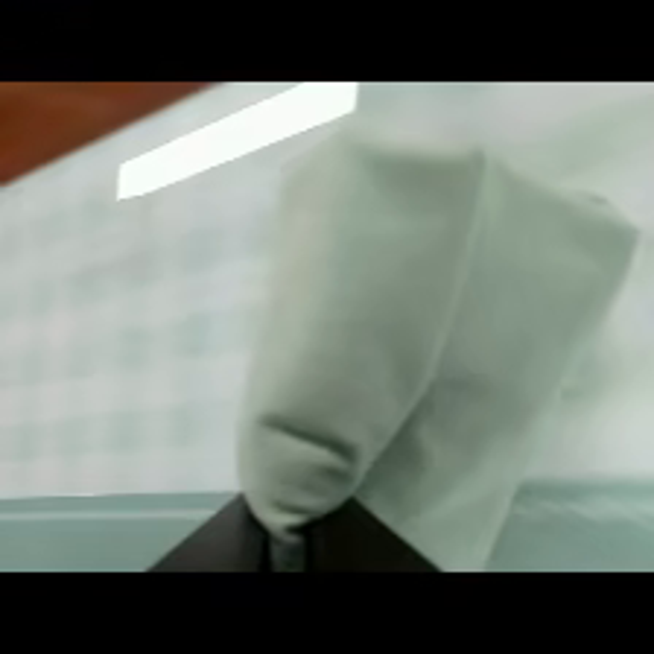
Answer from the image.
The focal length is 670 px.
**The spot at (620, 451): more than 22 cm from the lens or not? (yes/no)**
Yes

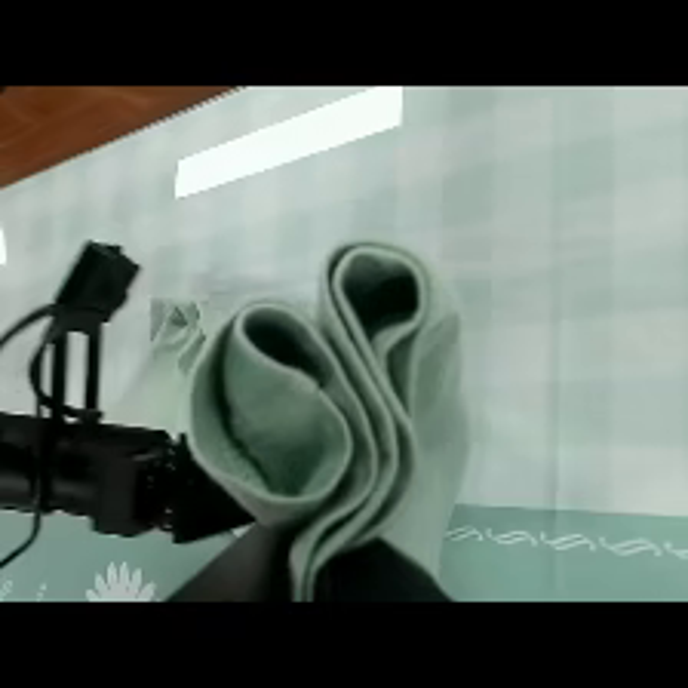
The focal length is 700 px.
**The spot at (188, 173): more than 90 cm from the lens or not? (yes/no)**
No

